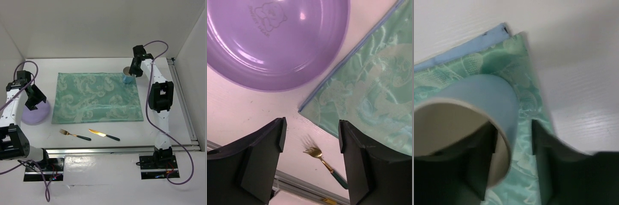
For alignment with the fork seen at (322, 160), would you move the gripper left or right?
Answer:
right
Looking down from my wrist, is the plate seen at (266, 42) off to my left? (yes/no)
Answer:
yes
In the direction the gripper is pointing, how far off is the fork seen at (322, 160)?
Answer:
approximately 2.1 in
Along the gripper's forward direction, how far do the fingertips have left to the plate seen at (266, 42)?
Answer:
approximately 4.9 in
